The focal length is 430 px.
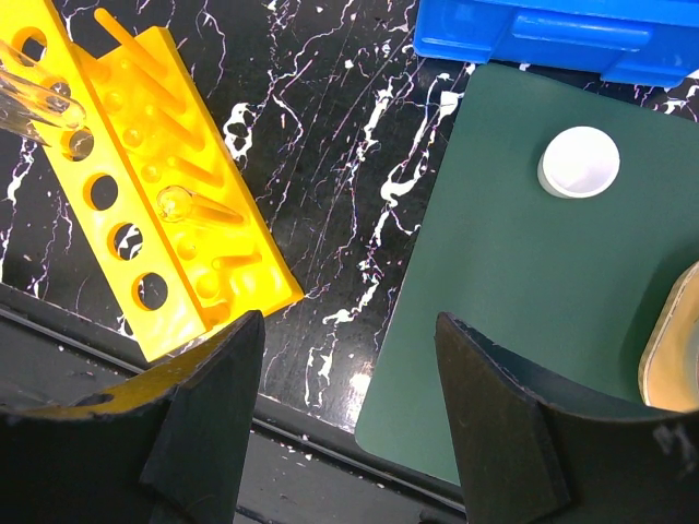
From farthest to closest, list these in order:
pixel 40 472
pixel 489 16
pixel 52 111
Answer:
pixel 489 16, pixel 52 111, pixel 40 472

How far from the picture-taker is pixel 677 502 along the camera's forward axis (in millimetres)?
45

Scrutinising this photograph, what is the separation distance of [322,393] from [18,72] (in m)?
0.28

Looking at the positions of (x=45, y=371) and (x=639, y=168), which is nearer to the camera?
(x=639, y=168)

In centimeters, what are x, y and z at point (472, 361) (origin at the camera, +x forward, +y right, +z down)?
(10.7, 3.0, 2.4)

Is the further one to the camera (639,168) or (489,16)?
(639,168)

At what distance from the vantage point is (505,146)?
30.8 cm

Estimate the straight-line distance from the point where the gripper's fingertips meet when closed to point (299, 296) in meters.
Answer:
0.17

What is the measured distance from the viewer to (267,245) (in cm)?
31.1

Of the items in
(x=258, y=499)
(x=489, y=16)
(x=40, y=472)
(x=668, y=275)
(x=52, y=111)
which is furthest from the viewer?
(x=258, y=499)

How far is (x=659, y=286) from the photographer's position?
0.977ft

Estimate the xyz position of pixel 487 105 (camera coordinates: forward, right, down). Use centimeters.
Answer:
(31.0, 9.7, -11.7)

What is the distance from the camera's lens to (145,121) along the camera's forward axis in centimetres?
31.8

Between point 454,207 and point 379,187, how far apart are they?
0.06 meters

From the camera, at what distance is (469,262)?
310mm

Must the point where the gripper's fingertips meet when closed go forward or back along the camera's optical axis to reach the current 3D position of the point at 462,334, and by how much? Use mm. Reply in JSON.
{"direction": "back", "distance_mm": 30}

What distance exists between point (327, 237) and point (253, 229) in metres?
0.05

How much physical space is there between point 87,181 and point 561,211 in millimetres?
307

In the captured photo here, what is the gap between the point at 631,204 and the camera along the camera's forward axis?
0.985 ft

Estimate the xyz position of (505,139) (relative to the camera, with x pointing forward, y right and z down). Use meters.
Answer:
(0.308, 0.110, -0.092)

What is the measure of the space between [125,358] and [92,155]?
0.17 metres

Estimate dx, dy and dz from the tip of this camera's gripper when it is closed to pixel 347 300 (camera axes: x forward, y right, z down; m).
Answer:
(0.169, -0.003, 0.006)

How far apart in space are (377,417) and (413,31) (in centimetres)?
28.8

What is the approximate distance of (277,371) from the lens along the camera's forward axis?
1.057 ft

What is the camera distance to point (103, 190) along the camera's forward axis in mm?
335

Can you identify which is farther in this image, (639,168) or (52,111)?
(639,168)

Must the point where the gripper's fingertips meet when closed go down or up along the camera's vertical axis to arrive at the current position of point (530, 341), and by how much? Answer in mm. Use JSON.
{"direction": "down", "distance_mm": 34}
